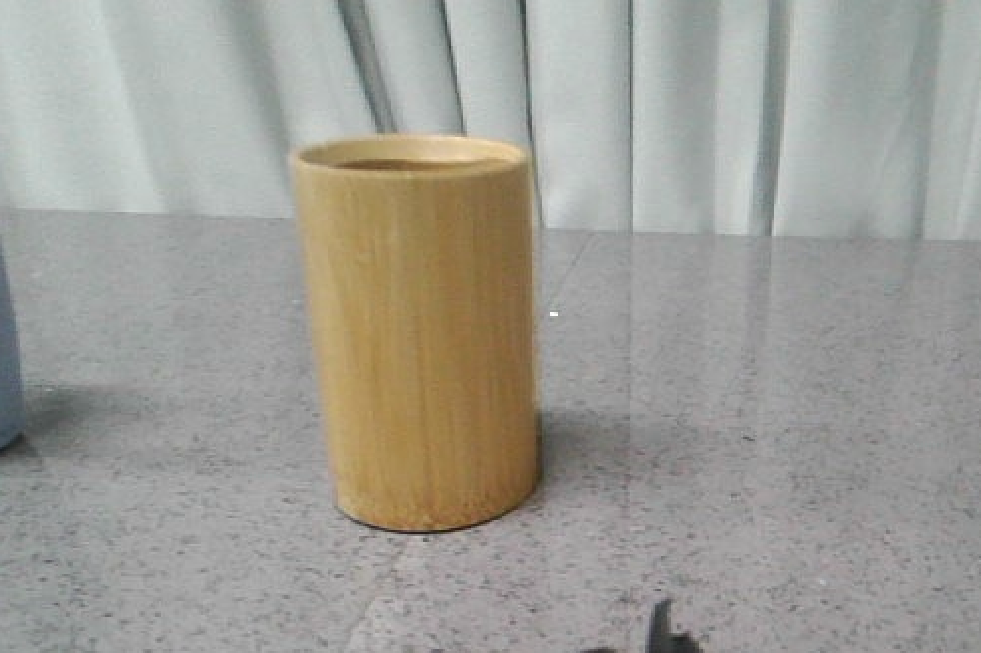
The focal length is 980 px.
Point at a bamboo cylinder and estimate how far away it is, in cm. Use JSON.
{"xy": [416, 225], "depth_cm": 31.1}
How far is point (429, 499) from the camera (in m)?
0.354
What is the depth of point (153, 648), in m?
0.302
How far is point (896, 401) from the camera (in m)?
0.471
